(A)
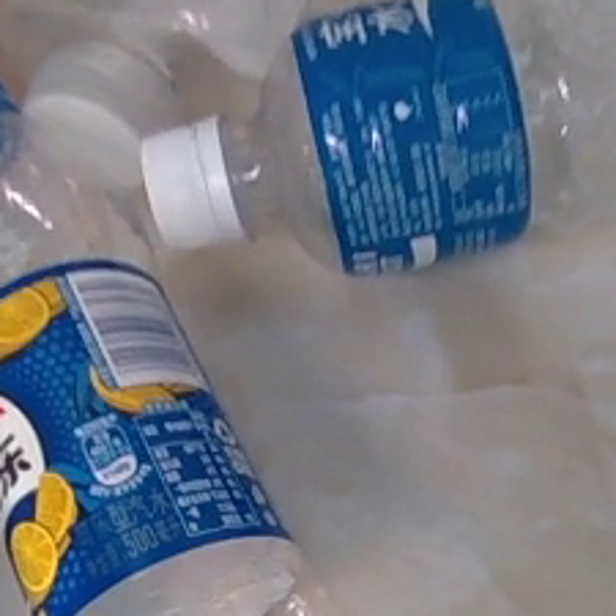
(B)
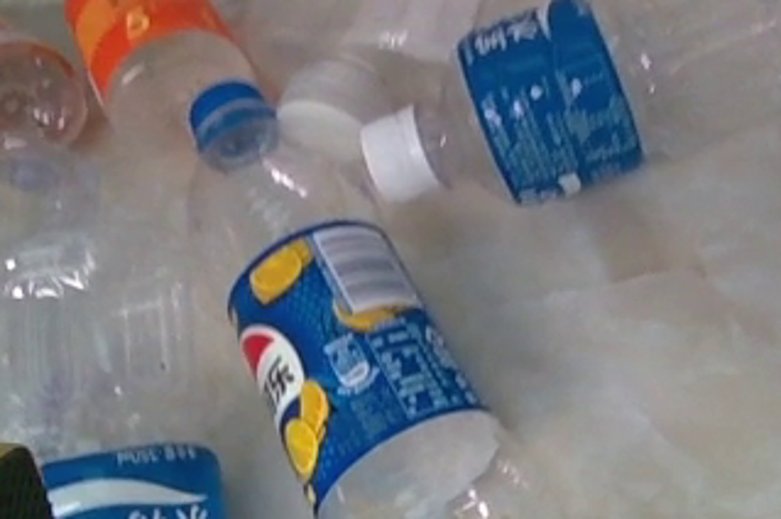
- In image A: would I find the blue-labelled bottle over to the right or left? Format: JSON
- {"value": "right"}
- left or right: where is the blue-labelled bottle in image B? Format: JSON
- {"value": "right"}
